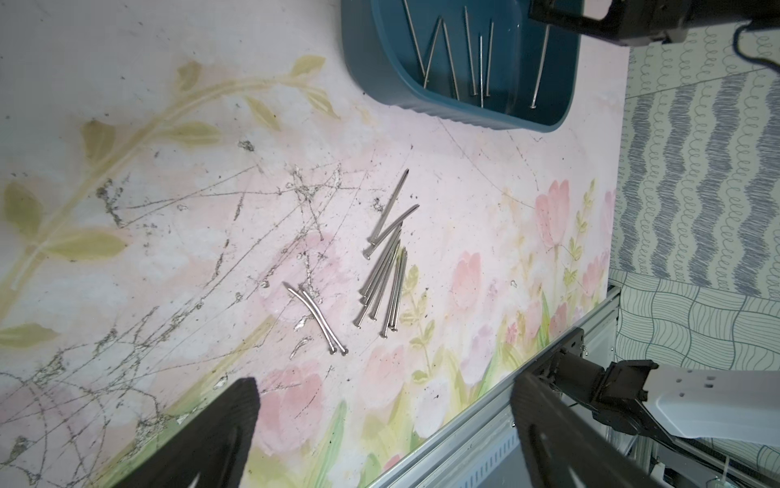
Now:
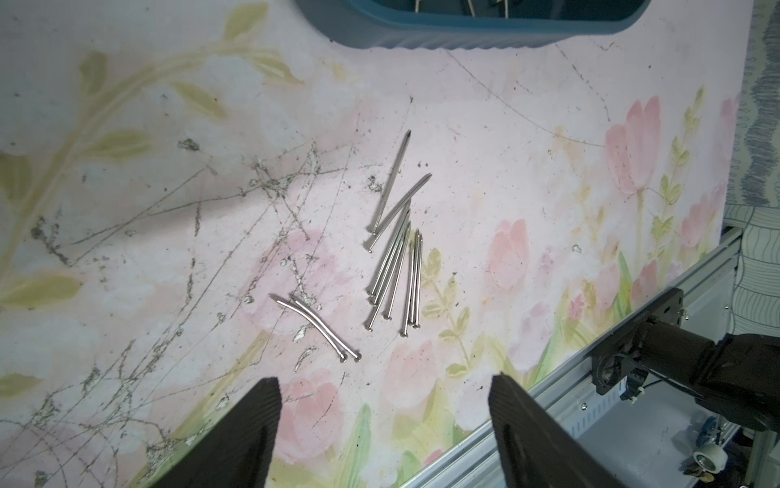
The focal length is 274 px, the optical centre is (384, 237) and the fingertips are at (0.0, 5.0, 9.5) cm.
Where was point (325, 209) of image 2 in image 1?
[339, 217]
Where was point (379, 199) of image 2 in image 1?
[380, 217]
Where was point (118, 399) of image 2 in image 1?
[125, 364]
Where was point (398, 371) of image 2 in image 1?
[374, 370]
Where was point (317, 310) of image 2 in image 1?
[319, 303]
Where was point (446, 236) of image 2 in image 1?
[424, 256]
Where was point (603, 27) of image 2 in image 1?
[537, 127]
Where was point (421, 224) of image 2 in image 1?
[407, 243]
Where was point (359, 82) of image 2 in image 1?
[378, 126]
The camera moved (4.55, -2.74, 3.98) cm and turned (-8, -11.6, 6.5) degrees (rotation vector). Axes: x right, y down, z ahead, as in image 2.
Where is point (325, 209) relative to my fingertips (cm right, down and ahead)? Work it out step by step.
In image 1: (339, 217)
Lens distortion: small
With the camera's turn undone = (339, 217) rotated by (8, 11.6, -6.5) degrees = (390, 181)
Disparity in x = 390 - 325 = 65 px
Pixels from centre = 390 - 384 = 6 px
Depth = (focal length × move right - pixels from centre × move ahead) / disparity = (274 × 4.55 - 6 × 3.98) / 65 = (1246.7 - 23.88) / 65 = 1222.82 / 65 = 18.8 cm
Right of the camera = (x - centre x) × depth / focal length = (325 - 384) × 18.8 / 274 = -4.0 cm
Down from the camera = (y - centre y) × depth / focal length = (209 - 237) × 18.8 / 274 = -1.9 cm
Offset = (right, down, depth) - fingertips = (-4.0, -1.9, 18.8) - (0.0, 5.0, 9.5) = (-4.0, -6.9, 9.3) cm
Between the fingers? no
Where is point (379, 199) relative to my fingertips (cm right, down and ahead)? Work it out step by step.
In image 1: (380, 217)
Lens distortion: small
With the camera's turn undone = (380, 217) rotated by (8, 11.6, -6.5) degrees = (432, 175)
Disparity in x = 432 - 379 = 53 px
Pixels from centre = 432 - 384 = 48 px
Depth = (focal length × move right - pixels from centre × move ahead) / disparity = (274 × 4.55 - 48 × 3.98) / 53 = (1246.7 - 191.04) / 53 = 1055.66 / 53 = 19.9 cm
Right of the camera ≈ -0.4 cm
Down from the camera ≈ -2.6 cm
Offset = (right, down, depth) - fingertips = (-0.4, -2.6, 19.9) - (0.0, 5.0, 9.5) = (-0.4, -7.6, 10.4) cm
Between the fingers? no
